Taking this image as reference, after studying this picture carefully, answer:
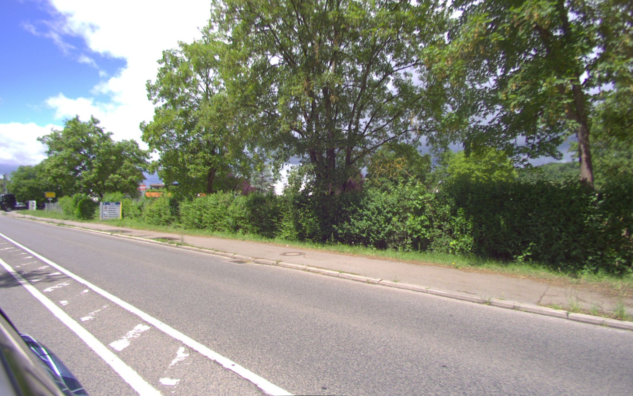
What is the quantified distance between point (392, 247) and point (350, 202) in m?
2.07

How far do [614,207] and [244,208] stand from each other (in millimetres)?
12812

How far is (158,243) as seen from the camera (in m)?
13.5

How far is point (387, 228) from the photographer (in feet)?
34.7

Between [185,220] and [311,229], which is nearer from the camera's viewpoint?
[311,229]

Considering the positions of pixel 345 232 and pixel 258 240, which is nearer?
pixel 345 232

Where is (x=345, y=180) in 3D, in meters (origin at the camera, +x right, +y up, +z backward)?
(1.21, 0.58, -11.67)

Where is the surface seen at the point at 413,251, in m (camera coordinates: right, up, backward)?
(3.19, -1.66, -10.33)

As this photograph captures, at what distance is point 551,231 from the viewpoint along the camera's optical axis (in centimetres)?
766

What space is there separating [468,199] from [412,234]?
6.66 feet

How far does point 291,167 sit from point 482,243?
19.4 feet

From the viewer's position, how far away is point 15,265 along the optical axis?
26.2 ft

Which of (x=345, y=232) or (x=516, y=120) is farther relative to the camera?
(x=345, y=232)

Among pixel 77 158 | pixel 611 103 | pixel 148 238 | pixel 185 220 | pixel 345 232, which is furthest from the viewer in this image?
pixel 77 158

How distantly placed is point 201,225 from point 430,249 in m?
13.1

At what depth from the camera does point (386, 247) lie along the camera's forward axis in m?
11.8

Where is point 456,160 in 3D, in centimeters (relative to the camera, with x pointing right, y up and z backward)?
(2451, 598, -5559)

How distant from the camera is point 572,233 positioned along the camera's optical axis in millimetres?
7463

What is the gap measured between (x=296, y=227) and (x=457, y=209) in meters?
6.22

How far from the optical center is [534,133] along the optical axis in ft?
31.9

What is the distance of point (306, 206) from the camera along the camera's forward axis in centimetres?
1288

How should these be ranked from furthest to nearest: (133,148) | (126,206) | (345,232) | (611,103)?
(133,148) > (126,206) > (345,232) > (611,103)

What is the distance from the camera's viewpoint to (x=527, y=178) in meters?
8.11
